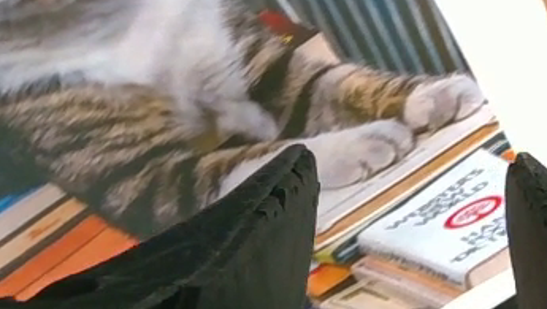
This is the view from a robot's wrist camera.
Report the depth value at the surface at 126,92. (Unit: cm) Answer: 25.7
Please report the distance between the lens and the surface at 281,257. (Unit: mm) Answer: 116
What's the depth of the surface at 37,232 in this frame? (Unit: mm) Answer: 286
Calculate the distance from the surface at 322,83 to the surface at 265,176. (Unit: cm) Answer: 14.7
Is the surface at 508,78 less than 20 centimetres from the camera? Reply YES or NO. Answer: NO
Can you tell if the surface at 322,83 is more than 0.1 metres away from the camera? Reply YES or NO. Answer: YES
